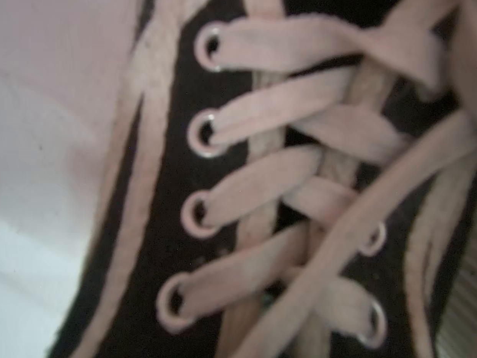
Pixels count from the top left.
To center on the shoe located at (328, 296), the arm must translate right.
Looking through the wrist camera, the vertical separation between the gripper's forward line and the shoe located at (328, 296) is 4.0 cm up.
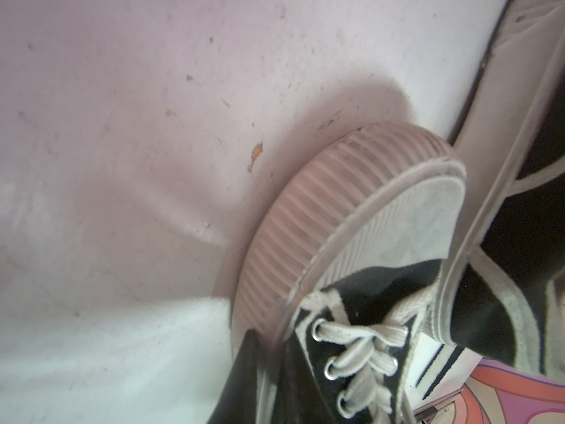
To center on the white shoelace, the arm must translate right.
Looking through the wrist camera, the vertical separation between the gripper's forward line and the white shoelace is 1.7 cm down.
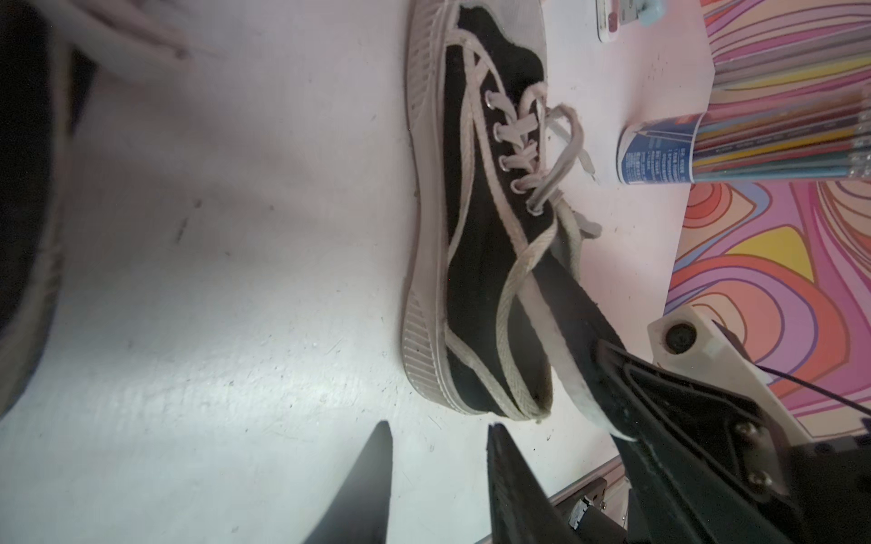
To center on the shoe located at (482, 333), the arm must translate right.
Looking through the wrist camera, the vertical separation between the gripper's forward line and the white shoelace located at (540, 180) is 5.8 cm up.
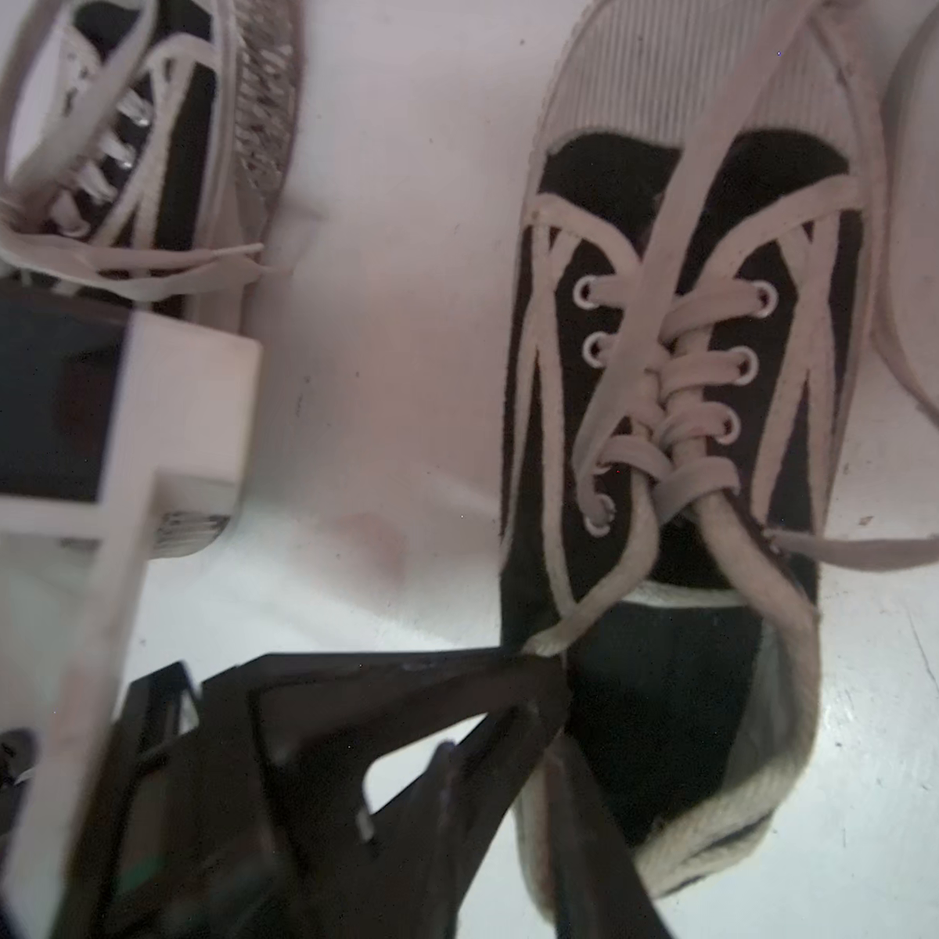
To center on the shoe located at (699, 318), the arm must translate right.
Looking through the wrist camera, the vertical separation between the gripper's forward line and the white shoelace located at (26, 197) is 8.6 cm up.
